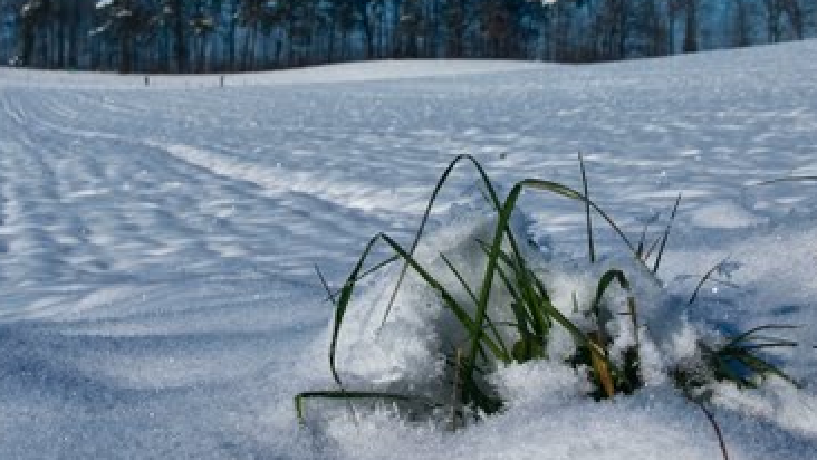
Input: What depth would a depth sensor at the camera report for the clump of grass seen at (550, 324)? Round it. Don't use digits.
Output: seventy-one centimetres
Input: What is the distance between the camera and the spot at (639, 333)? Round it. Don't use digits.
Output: sixty-seven centimetres
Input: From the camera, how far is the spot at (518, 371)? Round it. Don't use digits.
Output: sixty-eight centimetres
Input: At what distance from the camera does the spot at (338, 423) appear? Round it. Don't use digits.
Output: sixty-nine centimetres
